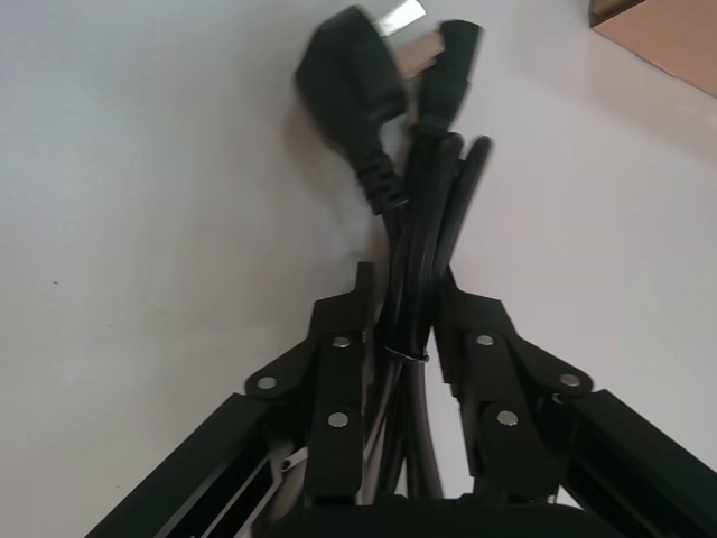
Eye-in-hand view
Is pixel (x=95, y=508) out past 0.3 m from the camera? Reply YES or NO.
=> NO
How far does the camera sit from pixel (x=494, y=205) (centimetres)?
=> approximately 18.8 cm
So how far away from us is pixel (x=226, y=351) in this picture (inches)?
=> approximately 5.9 in
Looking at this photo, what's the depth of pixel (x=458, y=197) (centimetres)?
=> approximately 14.0 cm
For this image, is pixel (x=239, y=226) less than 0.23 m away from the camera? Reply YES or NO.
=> YES
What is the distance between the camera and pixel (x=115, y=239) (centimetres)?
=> approximately 13.7 cm
